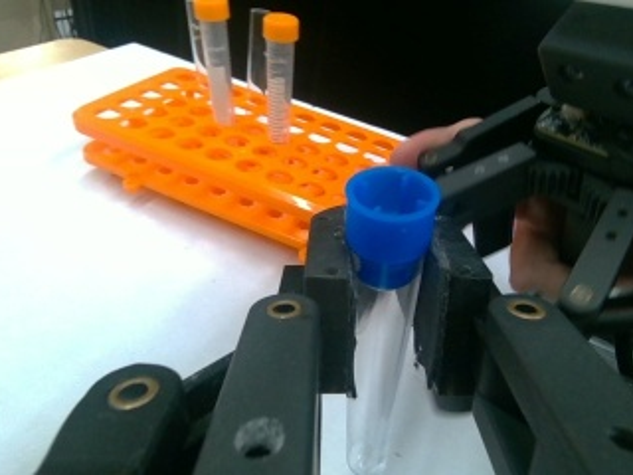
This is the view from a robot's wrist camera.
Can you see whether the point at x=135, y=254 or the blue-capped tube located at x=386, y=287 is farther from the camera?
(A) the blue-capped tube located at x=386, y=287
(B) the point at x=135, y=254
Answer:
B
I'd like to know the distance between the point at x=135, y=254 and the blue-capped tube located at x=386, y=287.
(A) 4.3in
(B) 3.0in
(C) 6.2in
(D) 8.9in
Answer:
D
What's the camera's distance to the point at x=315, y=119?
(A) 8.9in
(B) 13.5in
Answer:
B
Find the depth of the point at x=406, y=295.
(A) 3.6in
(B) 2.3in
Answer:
A
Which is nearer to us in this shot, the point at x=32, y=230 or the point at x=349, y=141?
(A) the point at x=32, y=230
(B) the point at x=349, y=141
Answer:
A
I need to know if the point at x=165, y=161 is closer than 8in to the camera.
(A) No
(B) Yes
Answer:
A
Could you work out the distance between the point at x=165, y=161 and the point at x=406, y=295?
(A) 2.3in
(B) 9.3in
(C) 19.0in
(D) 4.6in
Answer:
B
